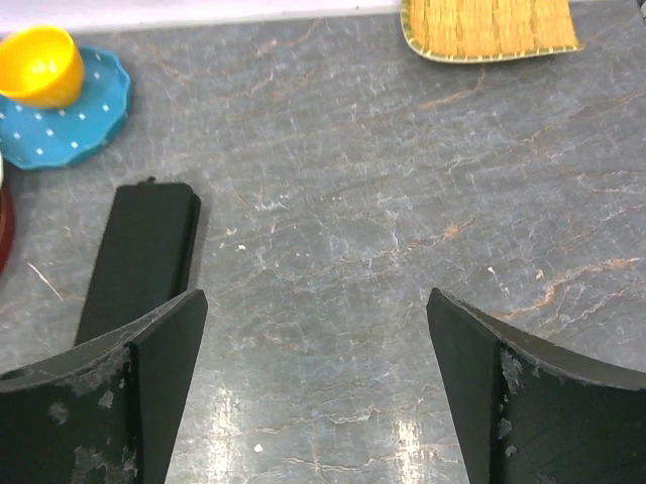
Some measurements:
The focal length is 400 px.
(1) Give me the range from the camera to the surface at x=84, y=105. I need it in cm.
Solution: Around 52.7 cm
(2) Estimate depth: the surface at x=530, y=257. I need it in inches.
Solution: Around 16.0 in
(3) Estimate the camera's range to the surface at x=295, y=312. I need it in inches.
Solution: Around 16.1 in
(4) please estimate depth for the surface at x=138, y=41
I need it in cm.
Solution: Around 57.6 cm
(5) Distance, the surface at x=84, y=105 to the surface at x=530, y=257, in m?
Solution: Around 0.585 m
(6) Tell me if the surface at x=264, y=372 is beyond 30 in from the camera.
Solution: No
